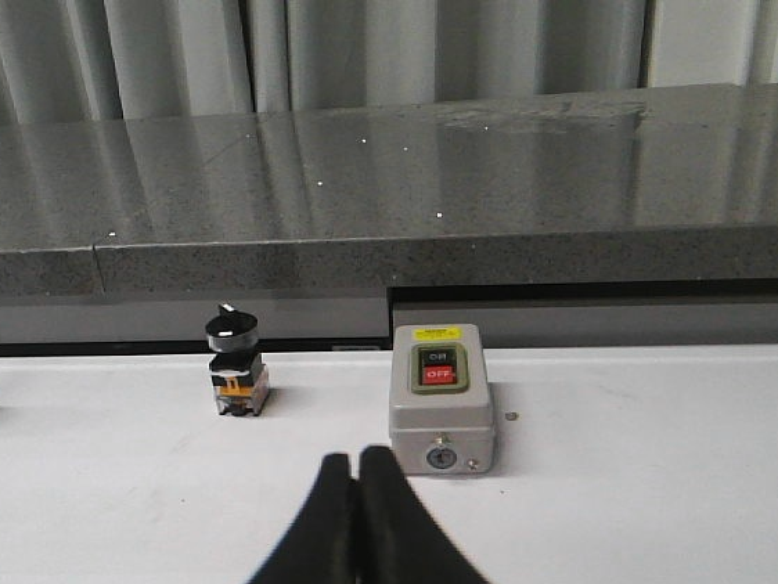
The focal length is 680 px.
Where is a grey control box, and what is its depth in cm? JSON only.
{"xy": [440, 395], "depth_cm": 38.4}
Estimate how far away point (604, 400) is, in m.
0.454
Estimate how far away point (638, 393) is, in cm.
46.0
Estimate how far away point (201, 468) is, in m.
0.422
